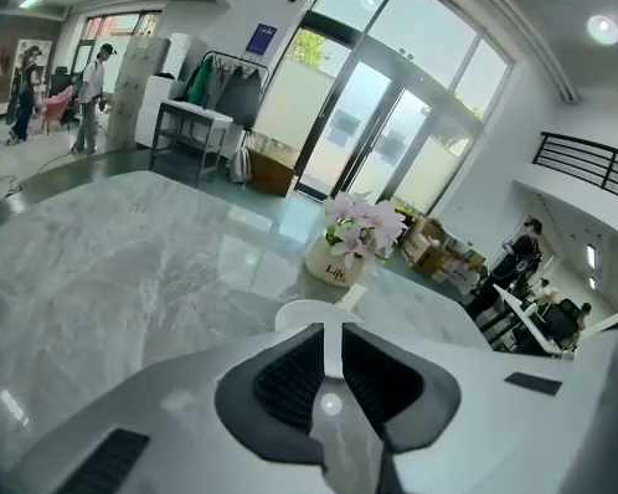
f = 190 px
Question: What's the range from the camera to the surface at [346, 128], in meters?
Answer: The camera is 2.513 m from the surface at [346, 128].

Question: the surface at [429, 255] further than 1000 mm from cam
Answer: Yes.

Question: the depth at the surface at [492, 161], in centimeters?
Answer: Looks like 217.7 cm.

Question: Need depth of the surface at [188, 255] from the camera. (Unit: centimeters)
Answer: Roughly 28.3 cm from the viewpoint.

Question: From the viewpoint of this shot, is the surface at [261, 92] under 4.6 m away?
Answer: Yes.

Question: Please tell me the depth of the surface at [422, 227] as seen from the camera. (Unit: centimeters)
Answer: Depth: 262.8 cm.

